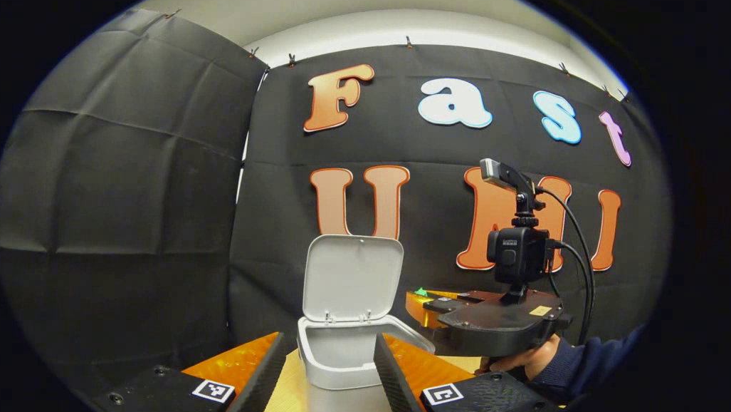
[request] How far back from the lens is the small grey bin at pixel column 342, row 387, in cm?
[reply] 22.2 centimetres
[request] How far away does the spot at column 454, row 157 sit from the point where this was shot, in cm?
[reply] 65.4 centimetres
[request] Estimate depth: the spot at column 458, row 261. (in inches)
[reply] 24.3 inches
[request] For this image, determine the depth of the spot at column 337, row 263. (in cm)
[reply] 42.9 centimetres
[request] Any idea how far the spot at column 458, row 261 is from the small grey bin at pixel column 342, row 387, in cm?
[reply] 50.8 centimetres
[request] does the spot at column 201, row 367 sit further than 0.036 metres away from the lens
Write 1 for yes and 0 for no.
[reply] 1
